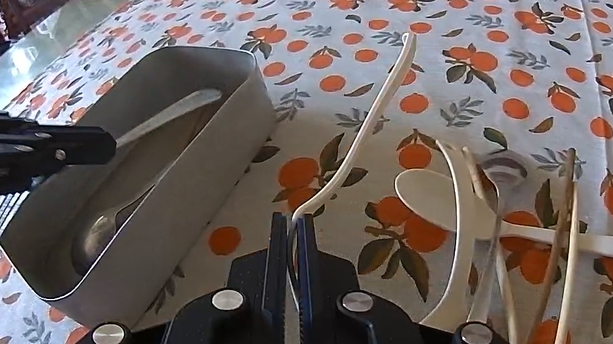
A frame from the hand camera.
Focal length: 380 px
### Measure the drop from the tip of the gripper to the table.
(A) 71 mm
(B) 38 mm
(A)

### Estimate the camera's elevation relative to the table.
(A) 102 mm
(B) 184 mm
(B)

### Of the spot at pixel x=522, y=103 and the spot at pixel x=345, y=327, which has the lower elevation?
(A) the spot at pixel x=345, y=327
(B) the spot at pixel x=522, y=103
(B)

